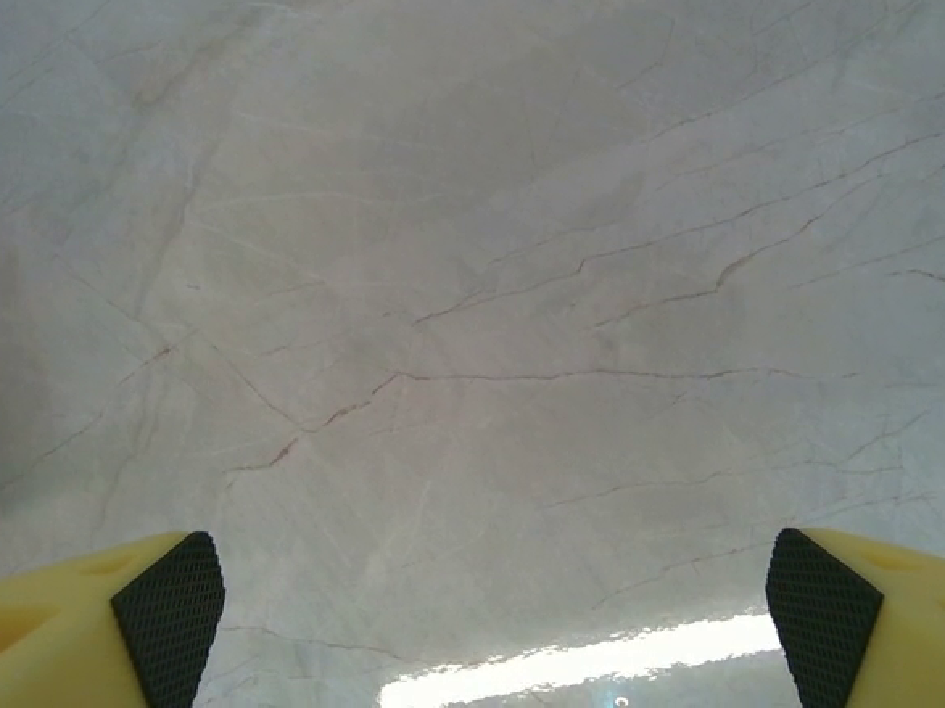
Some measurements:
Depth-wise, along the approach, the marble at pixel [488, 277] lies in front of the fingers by 0.094 m.
